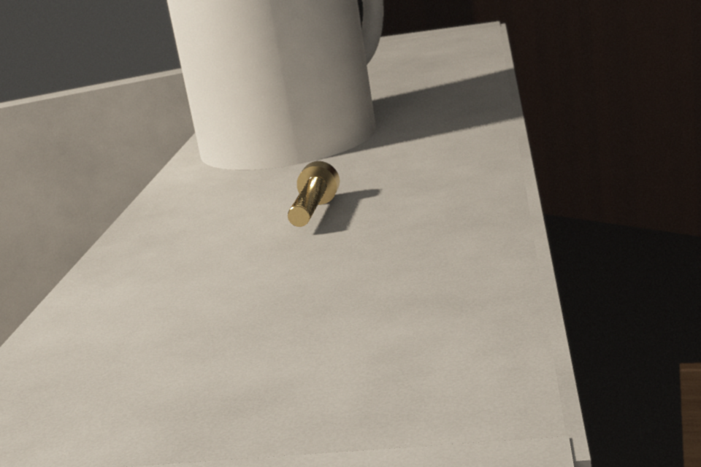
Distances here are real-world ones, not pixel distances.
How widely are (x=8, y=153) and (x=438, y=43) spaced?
0.965 ft

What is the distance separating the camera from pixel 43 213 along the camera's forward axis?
2.268 feet

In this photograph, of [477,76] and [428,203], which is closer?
[428,203]

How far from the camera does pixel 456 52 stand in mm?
600

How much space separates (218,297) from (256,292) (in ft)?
0.039

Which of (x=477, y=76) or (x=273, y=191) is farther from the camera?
(x=477, y=76)

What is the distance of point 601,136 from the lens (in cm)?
406.7

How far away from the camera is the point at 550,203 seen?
436.3cm

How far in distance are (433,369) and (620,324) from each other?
10.633ft

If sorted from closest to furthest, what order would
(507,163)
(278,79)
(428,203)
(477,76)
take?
(428,203) < (507,163) < (278,79) < (477,76)

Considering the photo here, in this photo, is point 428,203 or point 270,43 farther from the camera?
point 270,43

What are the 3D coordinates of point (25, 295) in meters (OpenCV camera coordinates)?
(-0.227, 0.043, 0.707)

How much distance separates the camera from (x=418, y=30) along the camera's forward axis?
4515mm

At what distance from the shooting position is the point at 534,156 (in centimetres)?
432.7

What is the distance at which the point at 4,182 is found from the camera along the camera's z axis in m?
0.679

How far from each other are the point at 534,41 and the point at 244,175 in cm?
385.4

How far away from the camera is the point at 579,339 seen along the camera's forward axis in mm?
3300

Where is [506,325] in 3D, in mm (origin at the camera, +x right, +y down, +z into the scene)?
(41, 24, 263)

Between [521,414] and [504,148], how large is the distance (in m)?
0.201

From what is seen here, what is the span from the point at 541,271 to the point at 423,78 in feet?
0.907

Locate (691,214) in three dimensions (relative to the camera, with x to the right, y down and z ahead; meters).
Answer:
(1.323, -0.072, 3.918)

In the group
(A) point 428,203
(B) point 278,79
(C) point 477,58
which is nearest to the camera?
(A) point 428,203

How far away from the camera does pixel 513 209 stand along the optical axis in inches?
13.44
